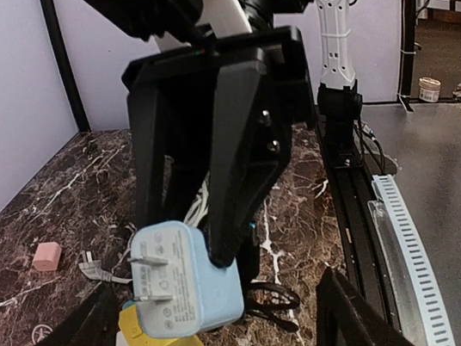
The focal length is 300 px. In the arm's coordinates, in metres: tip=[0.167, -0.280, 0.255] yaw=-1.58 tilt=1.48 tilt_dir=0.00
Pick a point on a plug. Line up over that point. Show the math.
Plug: pixel (186, 296)
Where the gripper would land: (204, 298)
Gap right in the image ≈ -0.005 m
Gap up in the image ≈ -0.002 m
Image right, in the arm's axes = (cos(yaw), sin(yaw)) = (cos(-1.58), sin(-1.58)) = (-0.009, -1.000)
Image up, in the arm's axes = (-sin(yaw), cos(yaw)) = (1.000, -0.009)
Move = gap right × image right + gap up × image up = -0.005 × (-0.009, -1.000) + (-0.002) × (1.000, -0.009) = (-0.002, 0.005) m
Goal = tip + move = (0.167, -0.280) + (-0.002, 0.005) = (0.165, -0.275) m
Distance to move = √((-0.002)² + 0.005²) = 0.005 m
Lined up to begin with (within 0.02 m)? 0.005 < 0.02, so yes
